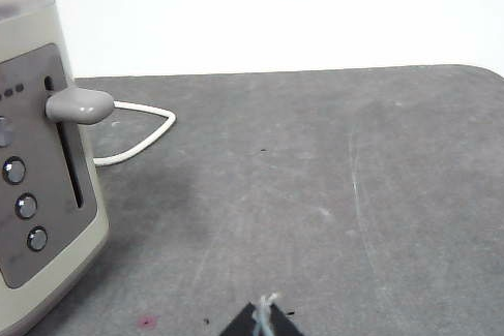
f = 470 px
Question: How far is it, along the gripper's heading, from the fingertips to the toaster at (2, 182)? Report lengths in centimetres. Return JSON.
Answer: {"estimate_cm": 10}

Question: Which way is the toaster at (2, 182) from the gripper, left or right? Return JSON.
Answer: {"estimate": "left"}

